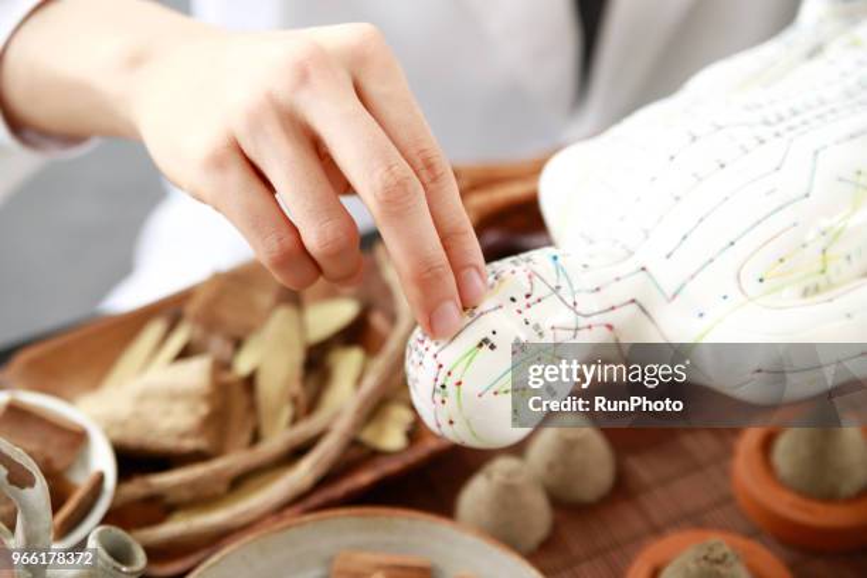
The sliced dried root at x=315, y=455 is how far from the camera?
about 546 mm
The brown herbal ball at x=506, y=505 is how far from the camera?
about 523 mm
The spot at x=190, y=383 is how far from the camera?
about 555 mm
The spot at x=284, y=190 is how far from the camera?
about 424 mm
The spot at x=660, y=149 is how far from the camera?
about 468 mm
